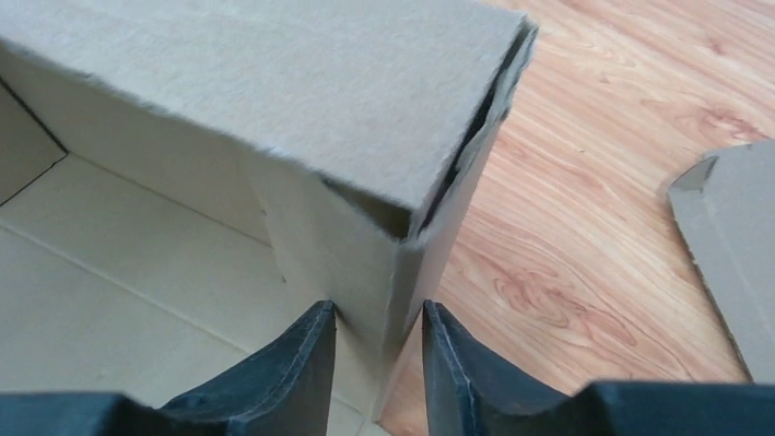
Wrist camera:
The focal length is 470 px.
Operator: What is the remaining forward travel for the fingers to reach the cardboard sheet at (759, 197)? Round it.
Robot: 13 cm.
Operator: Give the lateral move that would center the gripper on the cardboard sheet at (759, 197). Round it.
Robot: Right 24 cm.
